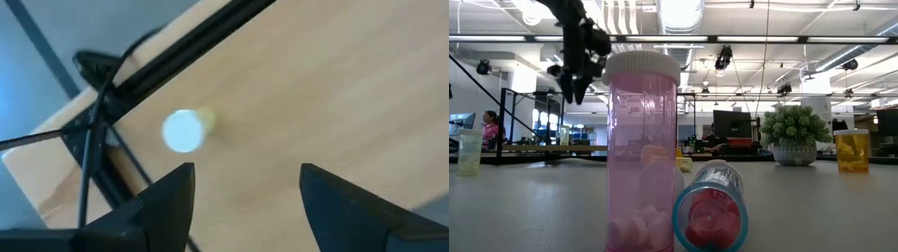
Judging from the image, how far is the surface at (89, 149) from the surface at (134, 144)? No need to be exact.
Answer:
38 millimeters
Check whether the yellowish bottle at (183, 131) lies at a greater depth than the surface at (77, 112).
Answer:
no
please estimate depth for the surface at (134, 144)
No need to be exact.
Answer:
249 millimeters
